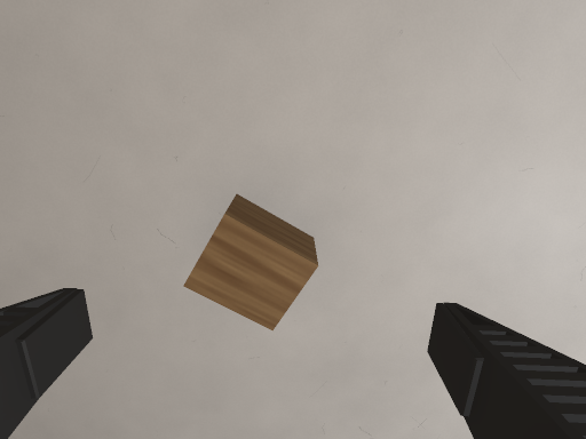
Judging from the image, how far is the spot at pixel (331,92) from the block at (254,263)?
The segment joining the spot at pixel (331,92) and the block at (254,263) has a length of 7.6 cm.
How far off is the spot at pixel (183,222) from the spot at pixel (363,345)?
The spot at pixel (363,345) and the spot at pixel (183,222) are 11.2 cm apart.
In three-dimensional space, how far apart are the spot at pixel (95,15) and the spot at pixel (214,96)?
Between the spot at pixel (95,15) and the spot at pixel (214,96), the distance is 5.2 cm.
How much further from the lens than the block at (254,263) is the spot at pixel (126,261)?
How much farther the spot at pixel (126,261) is than the block at (254,263) from the camera: 3.2 cm.
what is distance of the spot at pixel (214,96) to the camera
Measured from the camera, the spot at pixel (214,96) is 13.8 cm away.
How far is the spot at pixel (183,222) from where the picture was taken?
In this image, the depth of the spot at pixel (183,222) is roughly 15.6 cm.
